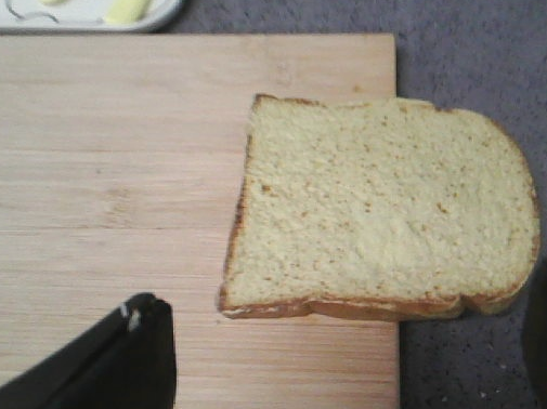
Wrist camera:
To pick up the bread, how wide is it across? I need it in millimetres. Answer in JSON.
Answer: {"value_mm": 140}
